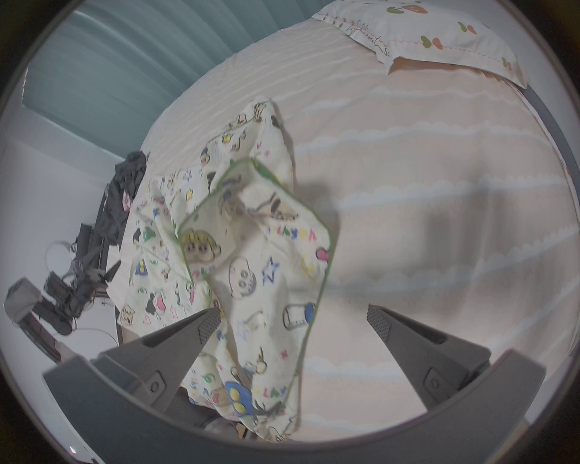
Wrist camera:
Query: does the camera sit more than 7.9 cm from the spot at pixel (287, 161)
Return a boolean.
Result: true
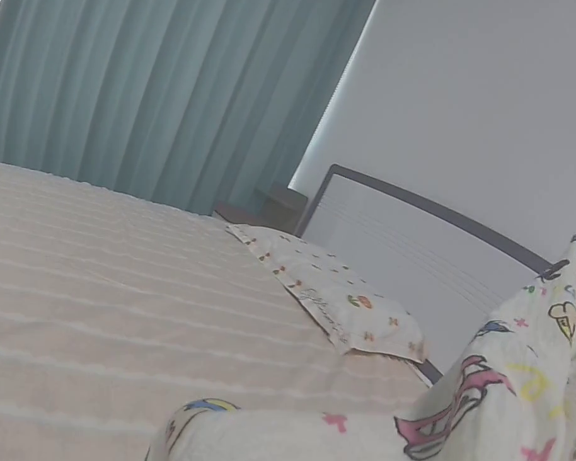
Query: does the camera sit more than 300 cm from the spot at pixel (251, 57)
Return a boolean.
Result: false
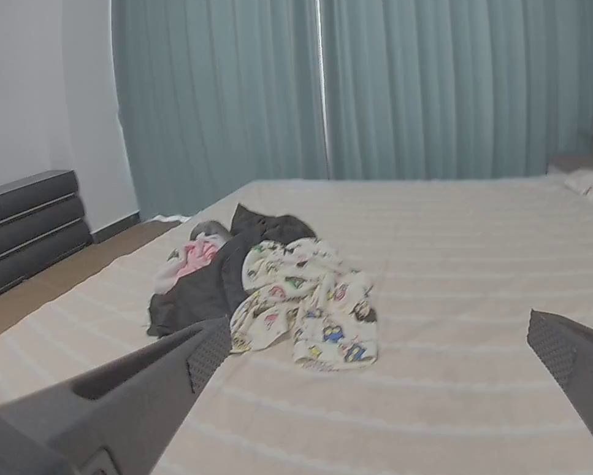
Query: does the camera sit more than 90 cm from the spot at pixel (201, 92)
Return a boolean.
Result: true
